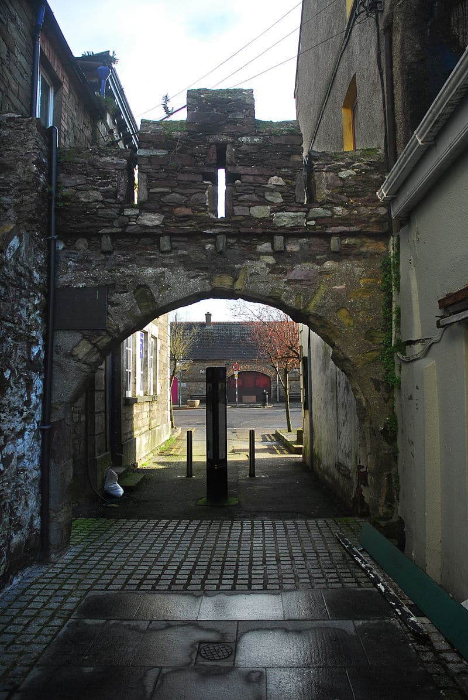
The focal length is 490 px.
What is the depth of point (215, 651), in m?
3.037
